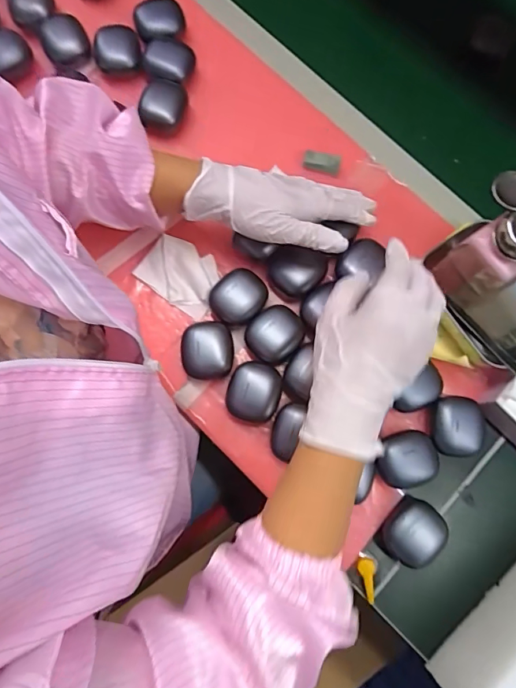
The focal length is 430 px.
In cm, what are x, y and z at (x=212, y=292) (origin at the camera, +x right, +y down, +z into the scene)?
(-4.6, -5.2, 44.1)

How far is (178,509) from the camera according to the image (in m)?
0.373

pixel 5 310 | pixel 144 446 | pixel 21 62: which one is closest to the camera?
pixel 5 310

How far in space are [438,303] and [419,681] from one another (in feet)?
3.637

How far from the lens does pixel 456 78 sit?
2.008ft

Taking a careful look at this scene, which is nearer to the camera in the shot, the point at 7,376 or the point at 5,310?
the point at 7,376

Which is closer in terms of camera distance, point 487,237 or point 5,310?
point 5,310

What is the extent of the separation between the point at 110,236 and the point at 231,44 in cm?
30.6

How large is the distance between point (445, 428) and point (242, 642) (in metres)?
0.263

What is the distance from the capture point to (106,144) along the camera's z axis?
34.8cm

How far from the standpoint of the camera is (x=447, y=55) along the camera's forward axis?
590mm

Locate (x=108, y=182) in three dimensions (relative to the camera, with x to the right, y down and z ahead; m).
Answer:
(-0.127, -0.138, 0.373)

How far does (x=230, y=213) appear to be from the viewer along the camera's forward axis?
386 millimetres

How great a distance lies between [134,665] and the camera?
0.229m

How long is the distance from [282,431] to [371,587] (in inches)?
6.66

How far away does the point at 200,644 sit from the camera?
25.4 centimetres

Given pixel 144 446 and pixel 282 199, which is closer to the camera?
pixel 144 446

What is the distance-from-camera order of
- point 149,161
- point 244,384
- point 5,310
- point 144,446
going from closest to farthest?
point 5,310
point 144,446
point 149,161
point 244,384

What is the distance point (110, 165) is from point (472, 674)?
20.02 inches

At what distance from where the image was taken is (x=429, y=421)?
0.434m

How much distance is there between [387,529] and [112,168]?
402 mm

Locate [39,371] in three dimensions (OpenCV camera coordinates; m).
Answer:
(-0.114, 0.014, 0.227)

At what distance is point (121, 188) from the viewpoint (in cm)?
36.4
